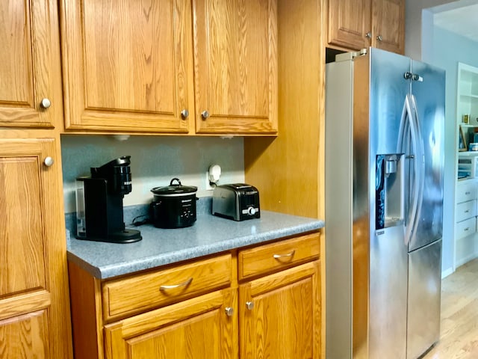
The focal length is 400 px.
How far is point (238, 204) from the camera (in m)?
2.006
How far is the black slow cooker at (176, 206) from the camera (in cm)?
182.4
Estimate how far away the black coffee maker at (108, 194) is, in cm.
158.6
